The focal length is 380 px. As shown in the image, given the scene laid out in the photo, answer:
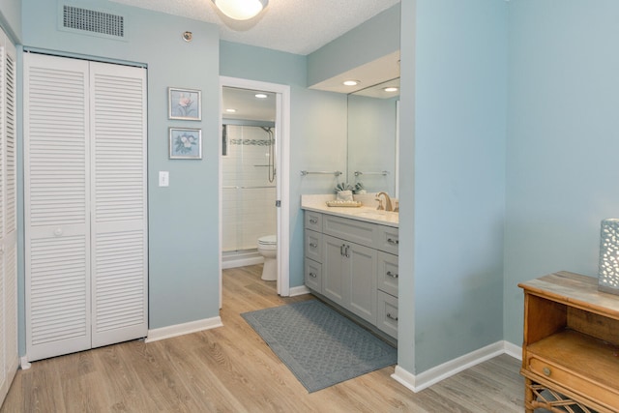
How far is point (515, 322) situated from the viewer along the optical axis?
2529 millimetres

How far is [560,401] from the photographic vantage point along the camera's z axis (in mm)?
1768

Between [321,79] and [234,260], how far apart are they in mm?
2647

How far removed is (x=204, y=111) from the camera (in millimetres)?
2887

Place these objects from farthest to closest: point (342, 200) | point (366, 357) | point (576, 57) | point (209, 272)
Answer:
point (342, 200) → point (209, 272) → point (366, 357) → point (576, 57)

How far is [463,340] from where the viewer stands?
7.82 feet

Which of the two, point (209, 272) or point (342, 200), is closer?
point (209, 272)

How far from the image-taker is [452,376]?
7.48 ft

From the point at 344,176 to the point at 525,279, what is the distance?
204 cm

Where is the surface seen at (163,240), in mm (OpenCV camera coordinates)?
(-1077, 250, 2793)

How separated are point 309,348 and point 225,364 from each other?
1.89 ft

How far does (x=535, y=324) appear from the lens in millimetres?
1921

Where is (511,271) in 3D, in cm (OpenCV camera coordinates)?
(135, 43, 253)

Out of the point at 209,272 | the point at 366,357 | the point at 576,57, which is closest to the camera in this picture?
the point at 576,57

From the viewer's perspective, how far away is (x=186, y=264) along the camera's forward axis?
2.89 meters

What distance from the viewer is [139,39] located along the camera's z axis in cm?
263

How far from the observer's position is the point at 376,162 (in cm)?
365

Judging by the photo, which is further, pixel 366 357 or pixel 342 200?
pixel 342 200

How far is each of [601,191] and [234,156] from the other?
427 centimetres

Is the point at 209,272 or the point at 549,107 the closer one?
the point at 549,107

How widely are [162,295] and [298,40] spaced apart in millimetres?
2385

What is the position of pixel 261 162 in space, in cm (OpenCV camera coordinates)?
(-70, -64, 553)

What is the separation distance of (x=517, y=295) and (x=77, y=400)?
8.87 ft
